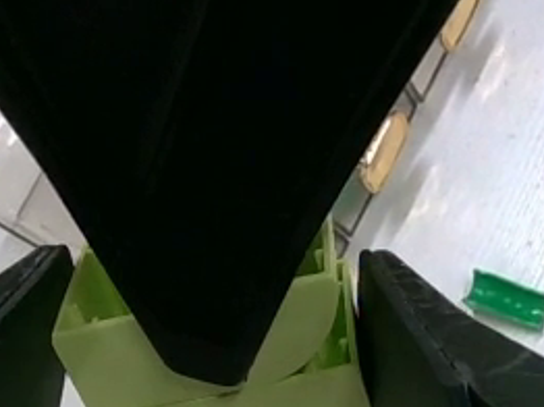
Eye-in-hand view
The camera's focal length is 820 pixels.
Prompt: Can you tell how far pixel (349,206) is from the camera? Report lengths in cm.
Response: roughly 40.4 centimeters

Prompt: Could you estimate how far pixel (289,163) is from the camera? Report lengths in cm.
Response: roughly 10.1 centimeters

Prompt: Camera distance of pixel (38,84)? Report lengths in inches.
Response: roughly 3.9 inches

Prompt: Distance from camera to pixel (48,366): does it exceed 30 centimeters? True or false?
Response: false

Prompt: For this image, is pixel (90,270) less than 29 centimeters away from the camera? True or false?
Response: true

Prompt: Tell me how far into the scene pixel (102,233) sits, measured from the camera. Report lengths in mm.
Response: roughly 112 millimeters

